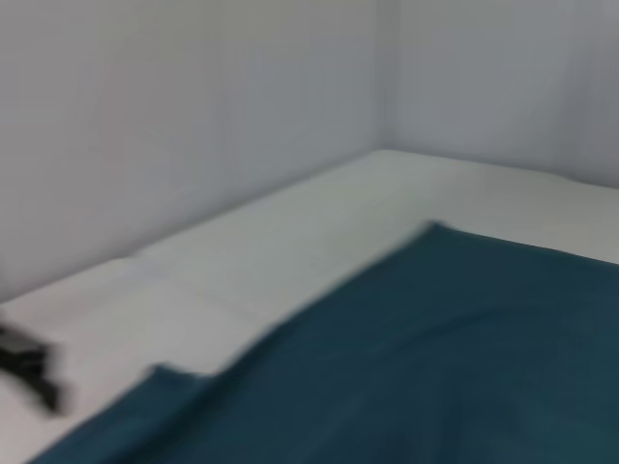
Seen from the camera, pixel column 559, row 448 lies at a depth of 45.4 centimetres.
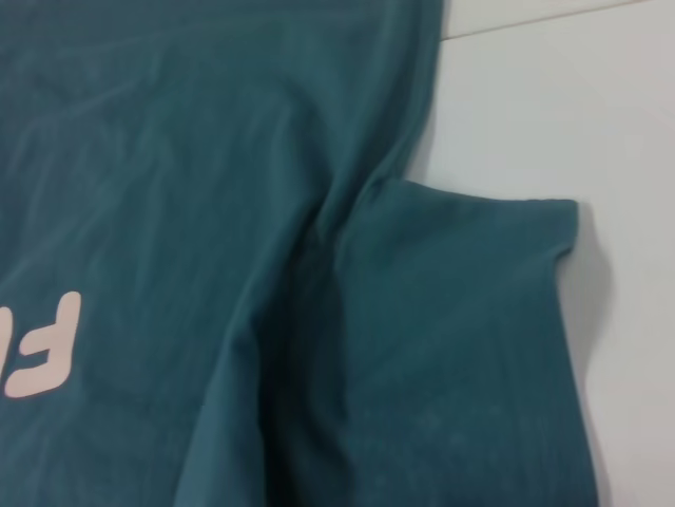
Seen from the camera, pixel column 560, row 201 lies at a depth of 24.3 centimetres.
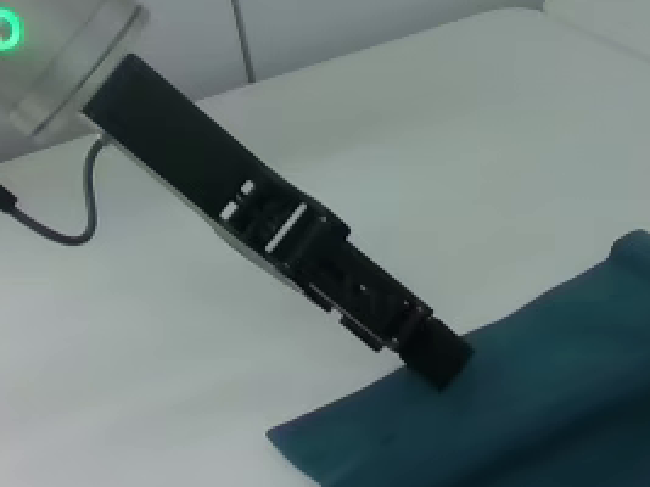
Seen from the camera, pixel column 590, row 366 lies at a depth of 53.5 centimetres.
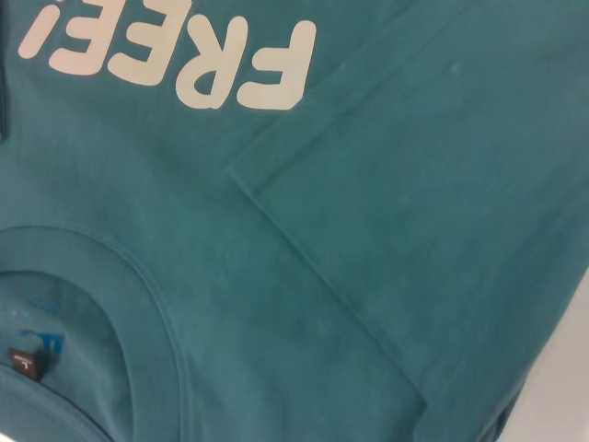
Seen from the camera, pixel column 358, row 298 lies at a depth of 24.2 centimetres.
